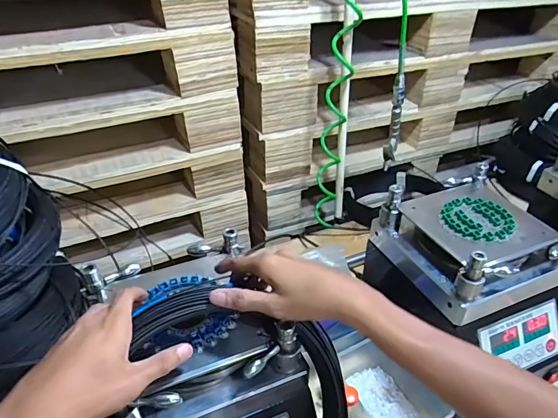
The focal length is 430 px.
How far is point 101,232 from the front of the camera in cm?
92.4

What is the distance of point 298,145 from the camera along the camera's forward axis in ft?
3.461

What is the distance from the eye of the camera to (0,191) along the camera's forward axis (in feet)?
1.943

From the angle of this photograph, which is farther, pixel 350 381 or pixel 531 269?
pixel 350 381

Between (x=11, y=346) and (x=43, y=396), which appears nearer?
(x=43, y=396)

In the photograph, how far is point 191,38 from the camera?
0.865 metres

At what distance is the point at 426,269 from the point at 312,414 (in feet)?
0.848

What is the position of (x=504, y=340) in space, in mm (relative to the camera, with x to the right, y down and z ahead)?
(328, 191, 591)

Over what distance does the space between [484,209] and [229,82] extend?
22.23 inches

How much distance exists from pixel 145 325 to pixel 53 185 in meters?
0.548

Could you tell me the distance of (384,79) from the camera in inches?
43.99

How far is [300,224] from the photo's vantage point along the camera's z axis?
3.850 ft

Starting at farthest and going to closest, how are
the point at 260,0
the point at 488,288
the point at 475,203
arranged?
the point at 260,0
the point at 475,203
the point at 488,288

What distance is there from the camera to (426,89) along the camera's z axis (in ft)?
3.773

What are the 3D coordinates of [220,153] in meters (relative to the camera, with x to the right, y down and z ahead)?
(-0.130, -0.120, 0.994)

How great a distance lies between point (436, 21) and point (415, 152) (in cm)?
34.0

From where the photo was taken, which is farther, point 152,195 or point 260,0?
point 152,195

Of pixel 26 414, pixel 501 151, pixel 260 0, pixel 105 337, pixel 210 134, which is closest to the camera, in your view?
pixel 26 414

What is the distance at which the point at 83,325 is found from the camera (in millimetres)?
371

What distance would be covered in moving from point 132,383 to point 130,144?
2.426 feet

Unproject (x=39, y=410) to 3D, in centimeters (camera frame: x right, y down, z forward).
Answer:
(-17.0, 14.4, 29.6)

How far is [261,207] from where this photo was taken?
1127mm

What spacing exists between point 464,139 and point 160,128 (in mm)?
866
